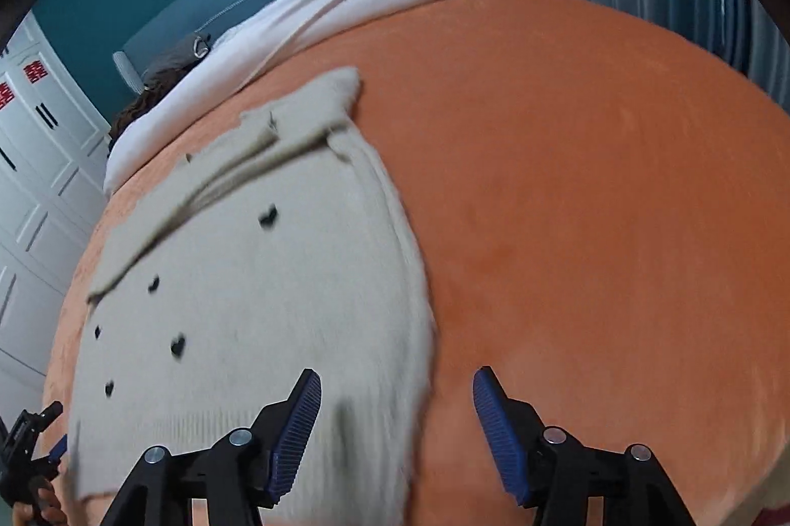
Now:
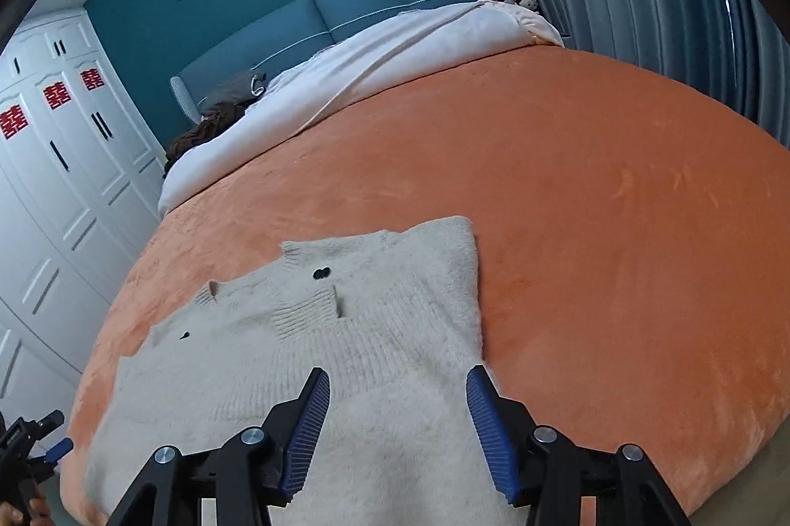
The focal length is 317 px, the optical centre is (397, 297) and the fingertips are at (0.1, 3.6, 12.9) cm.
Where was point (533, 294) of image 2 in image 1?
[522, 268]
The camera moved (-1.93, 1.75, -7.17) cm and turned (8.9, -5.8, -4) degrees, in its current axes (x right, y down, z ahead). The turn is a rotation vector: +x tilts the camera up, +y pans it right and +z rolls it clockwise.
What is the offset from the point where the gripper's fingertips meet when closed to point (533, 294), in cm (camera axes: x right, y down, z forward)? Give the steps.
In image 1: (522, 268)
Lens distortion: small
Without the rotation = (522, 268) rotated by (-8.9, 5.8, 4) degrees = (561, 328)
Shift in y = 328 - 294 = 34 px
Pixels from centre = 328 - 297 = 31 px
Depth = (focal length * move down - pixels from centre * move ahead) / shift = (317 * 1.75 - 31 * (-7.17)) / 34 = (554.75 - (-222.27)) / 34 = 777.02 / 34 = 22.9 cm
Right of the camera: about 10.5 cm
Down from the camera: about -0.3 cm
From the fingertips = (right, down, depth) - fingertips = (10.5, -0.3, 22.9) - (0.1, 3.6, 12.9) = (10.4, -3.9, 10.0) cm
Between the fingers? no
